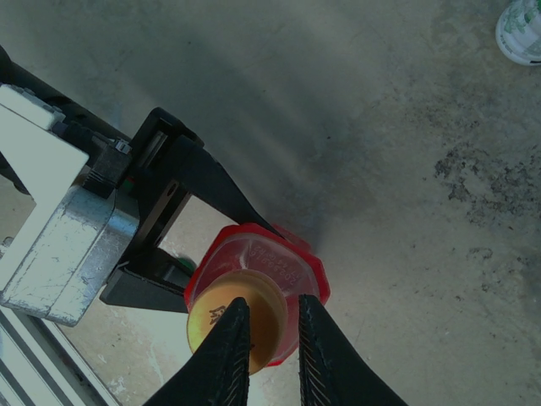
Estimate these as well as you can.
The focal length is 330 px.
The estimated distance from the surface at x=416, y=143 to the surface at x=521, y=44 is 12.2 cm.
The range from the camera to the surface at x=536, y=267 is 30.4 cm.
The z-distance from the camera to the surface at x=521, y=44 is 29.5 cm.
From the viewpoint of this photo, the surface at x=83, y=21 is 35.5 cm away.
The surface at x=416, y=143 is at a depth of 32.0 cm.
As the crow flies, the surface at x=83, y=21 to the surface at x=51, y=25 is 3.5 cm.
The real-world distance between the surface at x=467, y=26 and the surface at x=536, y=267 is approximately 24.2 cm.
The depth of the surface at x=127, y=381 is 32.0 cm.
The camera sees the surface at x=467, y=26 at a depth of 32.6 cm.
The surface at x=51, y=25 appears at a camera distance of 35.7 cm.
